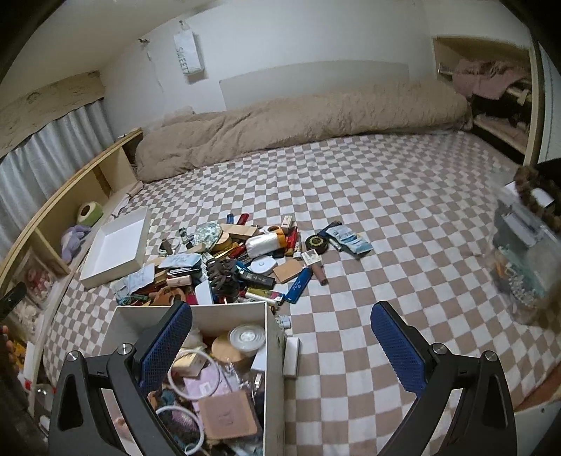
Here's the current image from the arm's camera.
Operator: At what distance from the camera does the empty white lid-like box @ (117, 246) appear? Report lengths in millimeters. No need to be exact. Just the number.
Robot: 656
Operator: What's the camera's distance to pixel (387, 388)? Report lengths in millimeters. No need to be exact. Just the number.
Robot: 238
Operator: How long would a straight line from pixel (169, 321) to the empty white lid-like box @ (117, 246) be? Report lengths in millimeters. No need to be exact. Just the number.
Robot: 813
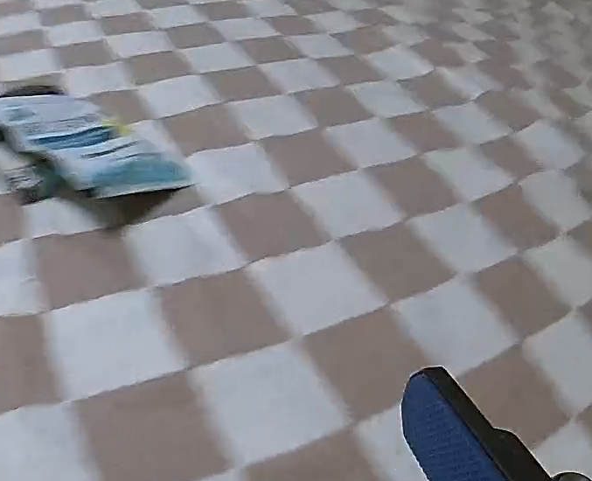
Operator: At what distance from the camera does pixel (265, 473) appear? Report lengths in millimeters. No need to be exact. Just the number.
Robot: 148
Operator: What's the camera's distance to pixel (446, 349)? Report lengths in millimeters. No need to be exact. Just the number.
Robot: 191
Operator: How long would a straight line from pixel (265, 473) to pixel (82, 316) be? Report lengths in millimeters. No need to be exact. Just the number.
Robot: 84
